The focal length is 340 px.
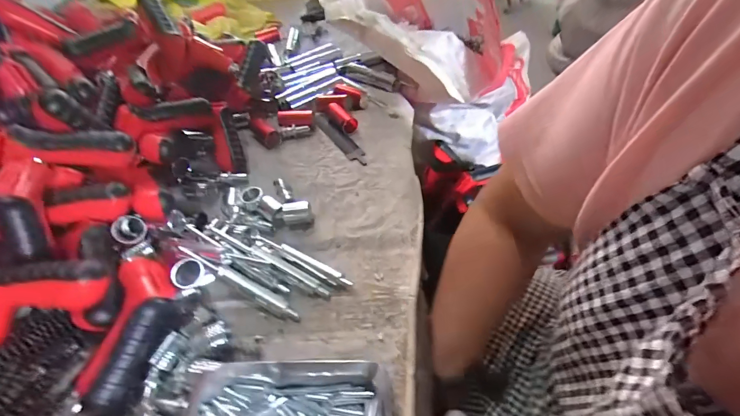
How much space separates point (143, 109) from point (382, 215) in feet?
1.163

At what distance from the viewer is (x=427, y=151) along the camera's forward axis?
0.813 metres

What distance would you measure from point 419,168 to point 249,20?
838 mm

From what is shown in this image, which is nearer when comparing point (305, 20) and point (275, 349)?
point (275, 349)

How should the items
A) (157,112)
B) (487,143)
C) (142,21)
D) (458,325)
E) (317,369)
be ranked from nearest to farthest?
(317,369) < (458,325) < (157,112) < (142,21) < (487,143)

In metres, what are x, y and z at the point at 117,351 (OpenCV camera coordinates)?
(-0.224, 0.127, 0.299)

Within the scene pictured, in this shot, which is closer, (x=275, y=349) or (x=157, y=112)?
(x=275, y=349)

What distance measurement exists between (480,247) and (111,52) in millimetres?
634

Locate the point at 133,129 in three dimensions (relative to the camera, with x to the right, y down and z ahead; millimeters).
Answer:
(-317, -105, 451)

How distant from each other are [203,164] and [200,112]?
0.102 meters

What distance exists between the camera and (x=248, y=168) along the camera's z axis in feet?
1.737

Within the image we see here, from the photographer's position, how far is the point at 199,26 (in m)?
0.792

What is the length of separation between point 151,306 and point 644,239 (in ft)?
1.248

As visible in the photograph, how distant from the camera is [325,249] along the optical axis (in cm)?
42.2

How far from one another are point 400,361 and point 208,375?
6.91 inches

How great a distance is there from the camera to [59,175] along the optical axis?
37.6 cm

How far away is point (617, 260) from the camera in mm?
197

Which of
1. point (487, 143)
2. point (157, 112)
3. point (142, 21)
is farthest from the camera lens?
point (487, 143)

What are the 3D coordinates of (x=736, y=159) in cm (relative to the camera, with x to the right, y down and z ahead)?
(15.4, -2.1, 14.1)

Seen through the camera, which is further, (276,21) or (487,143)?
(276,21)

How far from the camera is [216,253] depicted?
0.381 m

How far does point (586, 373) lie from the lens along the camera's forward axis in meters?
0.230

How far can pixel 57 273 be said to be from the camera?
0.283 meters
